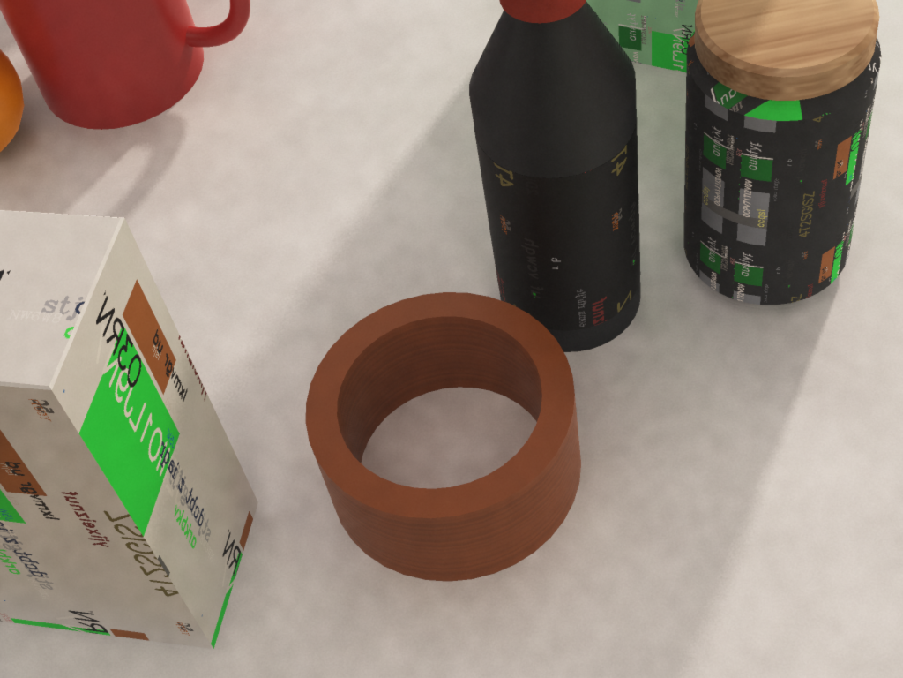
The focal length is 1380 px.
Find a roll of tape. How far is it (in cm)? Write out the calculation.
Location: (418, 365)
Opposite edges: (400, 301), (503, 569)
Apparent span = sqrt((503 - 400)^2 + (569 - 301)^2) = 287 px
Physical span: about 10.9 cm
Distance from the camera = focal length * physical span / apparent span = 1380 * 10.9 / 287 = 52.4 cm
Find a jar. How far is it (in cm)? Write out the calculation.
Location: (776, 142)
Opposite edges: (685, 150), (865, 153)
Apparent span = sqrt((865 - 685)^2 + (153 - 150)^2) = 180 px
Physical span: about 6.6 cm
Distance from the camera = focal length * physical span / apparent span = 1380 * 6.6 / 180 = 50.6 cm
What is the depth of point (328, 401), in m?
0.513
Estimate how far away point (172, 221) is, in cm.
64.4
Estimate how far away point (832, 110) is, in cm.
48.2
